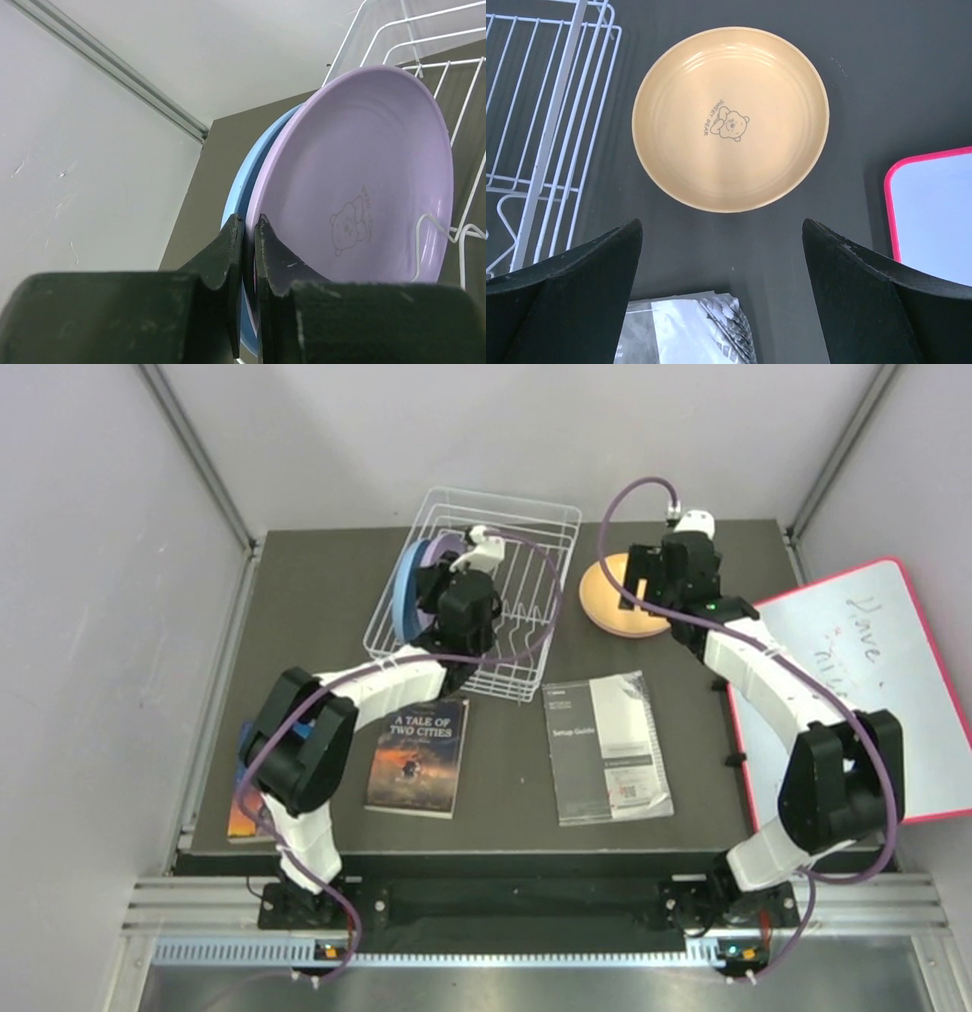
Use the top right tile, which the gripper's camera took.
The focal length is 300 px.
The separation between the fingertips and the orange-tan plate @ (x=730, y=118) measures 19.8 centimetres.
